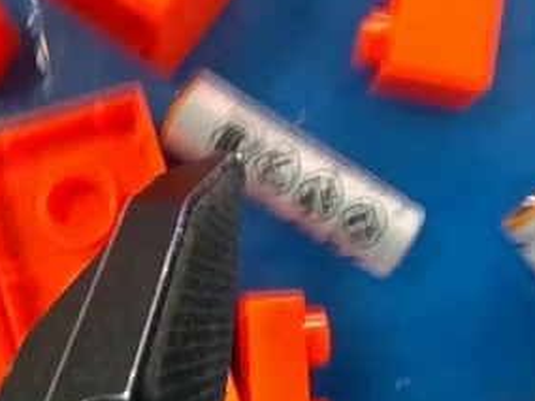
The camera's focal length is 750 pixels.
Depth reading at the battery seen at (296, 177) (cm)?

The distance between the camera and the battery seen at (296, 177) comes out to 13.4 cm.

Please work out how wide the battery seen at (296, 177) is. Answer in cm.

Measured across, the battery seen at (296, 177) comes to 1.5 cm.

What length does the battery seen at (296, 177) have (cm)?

The span of the battery seen at (296, 177) along its longest direction is 5.0 cm.

